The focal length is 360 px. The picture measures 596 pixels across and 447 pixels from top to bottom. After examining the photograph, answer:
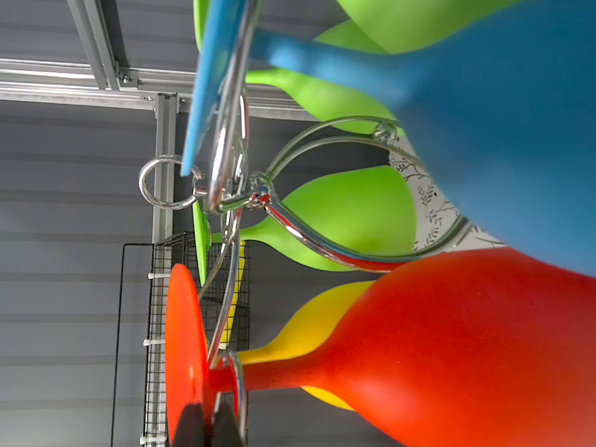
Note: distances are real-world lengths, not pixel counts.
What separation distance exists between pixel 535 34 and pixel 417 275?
7.8 cm

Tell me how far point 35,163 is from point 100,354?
295 millimetres

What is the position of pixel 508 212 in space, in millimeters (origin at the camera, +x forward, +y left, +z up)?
(113, -54, 3)

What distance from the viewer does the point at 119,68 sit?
50.1 centimetres

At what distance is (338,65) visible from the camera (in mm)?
101

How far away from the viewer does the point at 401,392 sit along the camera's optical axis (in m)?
0.131

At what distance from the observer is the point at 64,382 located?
45.3 centimetres

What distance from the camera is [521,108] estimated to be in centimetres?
9.8

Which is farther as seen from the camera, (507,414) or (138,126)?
(138,126)

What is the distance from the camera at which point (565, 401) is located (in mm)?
134

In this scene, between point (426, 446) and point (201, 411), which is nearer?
point (201, 411)

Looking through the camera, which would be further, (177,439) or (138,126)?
(138,126)

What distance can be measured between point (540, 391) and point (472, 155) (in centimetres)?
7.5

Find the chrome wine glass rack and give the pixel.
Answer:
(231, 146)

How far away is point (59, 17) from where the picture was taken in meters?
0.391

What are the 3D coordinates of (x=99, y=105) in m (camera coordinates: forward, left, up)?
(0.519, 0.321, 0.181)

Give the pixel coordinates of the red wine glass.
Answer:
[490, 356]

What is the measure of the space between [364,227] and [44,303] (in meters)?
0.463

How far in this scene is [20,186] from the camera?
1.517 feet
